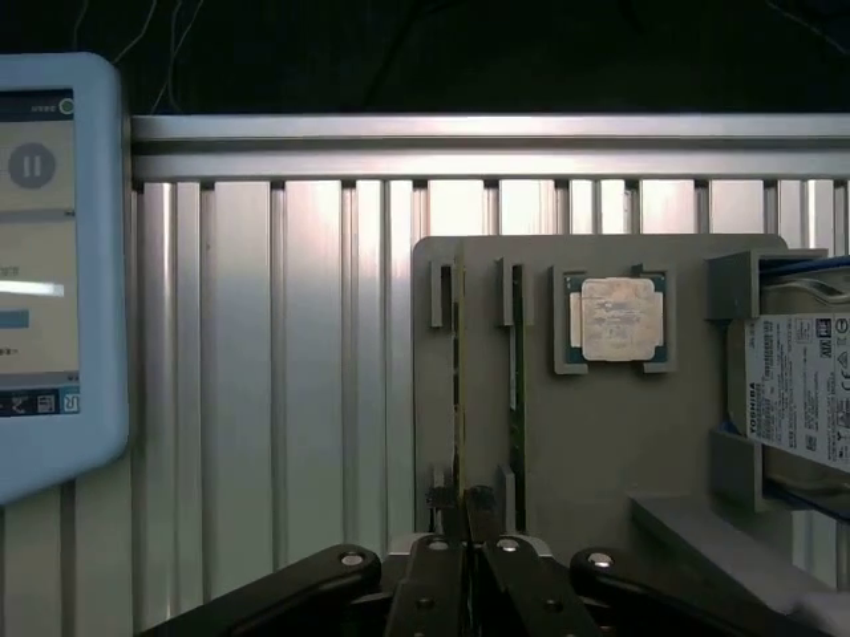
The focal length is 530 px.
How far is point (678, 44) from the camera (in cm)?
113.9
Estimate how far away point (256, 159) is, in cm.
29.4
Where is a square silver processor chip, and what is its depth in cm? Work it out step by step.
Position in the image: (620, 311)
Endpoints: (571, 319), (663, 319)
Apparent size = 663 − 571 = 92 px
Actual size ≈ 4.8 cm
Depth = focal length × actual size ÷ apparent size = 530 × 4.8 ÷ 92 = 27.7 cm
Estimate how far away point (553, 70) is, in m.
1.130
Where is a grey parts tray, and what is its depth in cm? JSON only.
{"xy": [615, 430], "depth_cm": 28.4}
